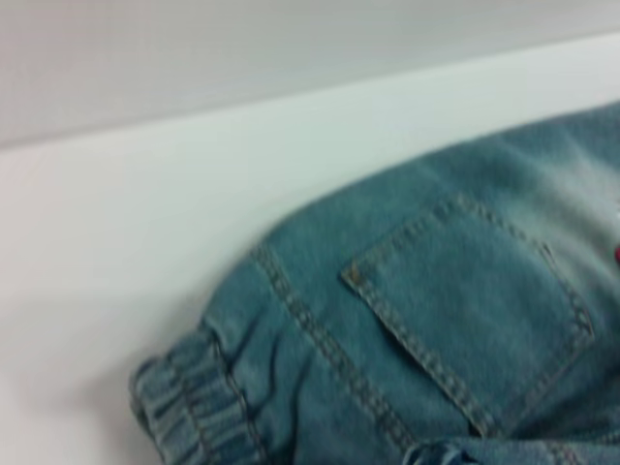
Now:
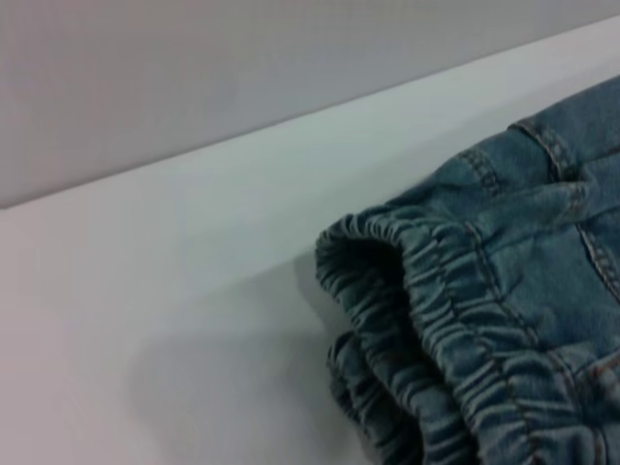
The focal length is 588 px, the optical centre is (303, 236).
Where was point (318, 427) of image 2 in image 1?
[118, 432]
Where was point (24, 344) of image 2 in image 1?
out of view
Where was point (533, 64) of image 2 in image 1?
[375, 99]
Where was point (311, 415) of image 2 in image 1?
[113, 419]
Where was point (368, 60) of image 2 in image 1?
[219, 76]
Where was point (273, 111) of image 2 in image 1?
[119, 112]
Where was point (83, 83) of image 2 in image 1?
out of view
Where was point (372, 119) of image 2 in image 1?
[219, 132]
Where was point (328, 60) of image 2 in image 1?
[178, 72]
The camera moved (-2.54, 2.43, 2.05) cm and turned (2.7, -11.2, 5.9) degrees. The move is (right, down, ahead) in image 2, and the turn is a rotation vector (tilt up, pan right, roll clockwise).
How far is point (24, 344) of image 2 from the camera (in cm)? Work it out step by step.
Match in image 1: out of view, so can't triangulate
Estimated depth ≈ 26.1 cm
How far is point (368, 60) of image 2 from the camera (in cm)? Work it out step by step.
Match in image 1: (219, 76)
Lens distortion: small
Without the rotation = (219, 76) rotated by (-2.7, 11.2, -5.9) degrees = (320, 110)
Disparity in y = 110 - 60 = 50 px
Pixels from centre = 110 - 236 = -126 px
Depth = (focal length × move down - pixels from centre × move ahead) / disparity = (588 × 2.43 - (-126) × 2.05) / 50 = (1428.84 - (-258.3)) / 50 = 1687.14 / 50 = 33.7 cm
